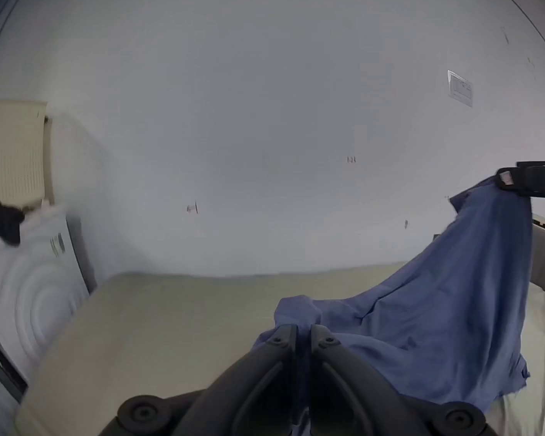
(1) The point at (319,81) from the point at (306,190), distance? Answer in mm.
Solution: 453
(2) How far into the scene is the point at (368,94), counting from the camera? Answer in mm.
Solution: 773
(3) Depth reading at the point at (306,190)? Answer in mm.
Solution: 862
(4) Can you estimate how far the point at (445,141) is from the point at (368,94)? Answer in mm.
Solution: 498
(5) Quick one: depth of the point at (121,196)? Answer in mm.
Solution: 809
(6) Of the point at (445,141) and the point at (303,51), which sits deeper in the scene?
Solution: point at (445,141)
